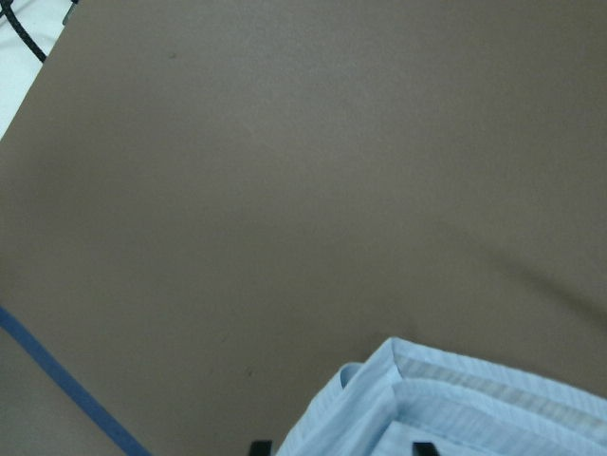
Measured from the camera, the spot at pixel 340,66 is 21.8 centimetres away.
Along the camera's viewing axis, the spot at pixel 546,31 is 18.9 centimetres out.
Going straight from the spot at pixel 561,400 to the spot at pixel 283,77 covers 19.4 centimetres.
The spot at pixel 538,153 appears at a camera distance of 18.8 centimetres.
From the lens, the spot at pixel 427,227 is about 20.0 centimetres away.
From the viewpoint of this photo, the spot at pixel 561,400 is 17.9 centimetres away.
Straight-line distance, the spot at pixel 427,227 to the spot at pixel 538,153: 5.6 centimetres.
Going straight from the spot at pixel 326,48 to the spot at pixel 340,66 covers 1.2 centimetres.
